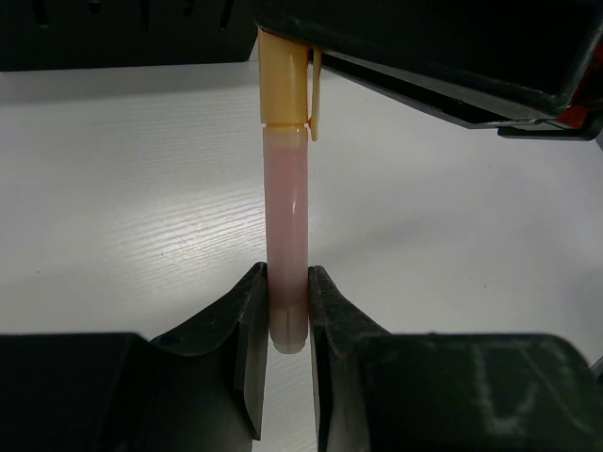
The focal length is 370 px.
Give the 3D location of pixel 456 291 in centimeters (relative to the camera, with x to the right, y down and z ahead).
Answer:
(14.0, 5.6, 33.9)

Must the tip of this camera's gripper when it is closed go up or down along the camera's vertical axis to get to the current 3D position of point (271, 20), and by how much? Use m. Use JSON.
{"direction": "up", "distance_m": 0.072}

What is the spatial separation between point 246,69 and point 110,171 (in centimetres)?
15.9

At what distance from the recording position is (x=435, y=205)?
14.63 inches

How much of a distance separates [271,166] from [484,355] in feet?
0.286

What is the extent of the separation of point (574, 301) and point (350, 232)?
283 mm

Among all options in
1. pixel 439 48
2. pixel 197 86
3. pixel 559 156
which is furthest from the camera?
pixel 559 156

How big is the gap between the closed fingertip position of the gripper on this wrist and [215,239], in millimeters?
129

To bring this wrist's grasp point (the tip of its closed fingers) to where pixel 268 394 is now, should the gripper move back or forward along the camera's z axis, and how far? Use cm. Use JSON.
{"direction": "back", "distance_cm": 5.8}

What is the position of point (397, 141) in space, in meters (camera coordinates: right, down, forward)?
(0.097, -0.093, 0.384)

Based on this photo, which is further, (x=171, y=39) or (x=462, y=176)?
(x=462, y=176)

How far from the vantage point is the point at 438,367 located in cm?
3.3

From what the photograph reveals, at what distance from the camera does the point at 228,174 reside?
289mm

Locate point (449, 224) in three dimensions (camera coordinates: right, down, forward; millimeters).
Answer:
(146, -7, 370)

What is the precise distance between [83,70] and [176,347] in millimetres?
284

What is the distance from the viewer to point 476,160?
428mm

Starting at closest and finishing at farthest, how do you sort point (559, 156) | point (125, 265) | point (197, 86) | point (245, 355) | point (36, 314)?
point (245, 355), point (36, 314), point (125, 265), point (197, 86), point (559, 156)

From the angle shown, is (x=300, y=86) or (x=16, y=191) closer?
(x=300, y=86)

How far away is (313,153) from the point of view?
0.332m

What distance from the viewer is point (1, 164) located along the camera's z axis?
0.226 metres

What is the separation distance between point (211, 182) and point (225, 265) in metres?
0.066

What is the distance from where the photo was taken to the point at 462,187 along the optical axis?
0.399 meters

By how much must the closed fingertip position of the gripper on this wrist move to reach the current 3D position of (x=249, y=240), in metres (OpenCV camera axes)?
(-0.035, -0.009, 0.125)

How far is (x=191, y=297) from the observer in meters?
0.243

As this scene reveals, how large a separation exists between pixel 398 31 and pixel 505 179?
1.338 ft

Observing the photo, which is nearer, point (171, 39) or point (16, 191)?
point (16, 191)

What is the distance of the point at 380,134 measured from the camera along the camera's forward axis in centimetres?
37.8
